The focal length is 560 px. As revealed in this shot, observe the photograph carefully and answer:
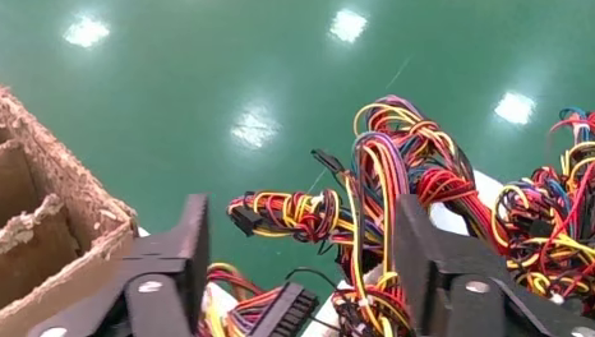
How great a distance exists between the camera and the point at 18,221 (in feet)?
1.40

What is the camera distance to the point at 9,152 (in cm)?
48.0

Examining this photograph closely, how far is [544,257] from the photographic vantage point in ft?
0.94

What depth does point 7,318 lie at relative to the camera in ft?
1.16

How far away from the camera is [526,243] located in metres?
0.30

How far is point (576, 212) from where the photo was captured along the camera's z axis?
0.988ft
